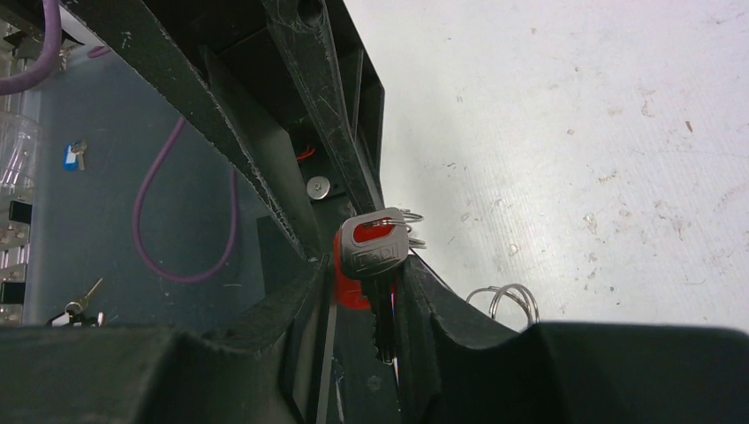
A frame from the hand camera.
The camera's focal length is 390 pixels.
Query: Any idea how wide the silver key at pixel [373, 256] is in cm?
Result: 2.2cm
